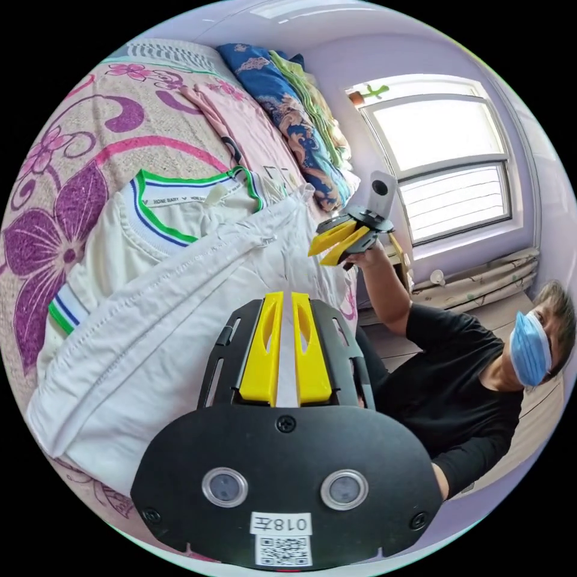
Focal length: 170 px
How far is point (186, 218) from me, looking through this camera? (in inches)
5.1 inches
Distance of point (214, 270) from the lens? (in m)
0.144 metres
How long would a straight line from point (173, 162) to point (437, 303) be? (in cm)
173.2 centimetres
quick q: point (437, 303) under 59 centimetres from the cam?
nope
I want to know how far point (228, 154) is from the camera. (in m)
0.200 metres
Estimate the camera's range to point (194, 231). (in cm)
13.6 centimetres
